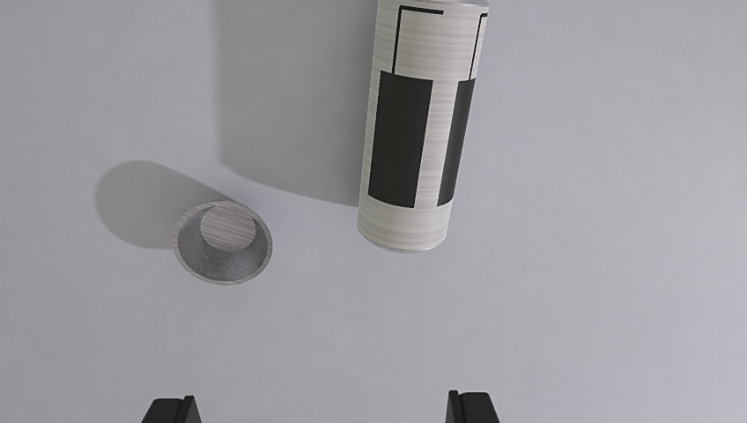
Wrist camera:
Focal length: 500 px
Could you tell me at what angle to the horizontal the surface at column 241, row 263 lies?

~65 degrees

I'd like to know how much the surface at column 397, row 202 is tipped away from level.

~21 degrees

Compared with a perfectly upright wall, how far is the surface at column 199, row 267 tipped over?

~22 degrees

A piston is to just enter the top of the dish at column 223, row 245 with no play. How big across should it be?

~5 centimetres

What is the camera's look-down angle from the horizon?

~62 degrees

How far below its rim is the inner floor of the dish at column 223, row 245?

~2 centimetres

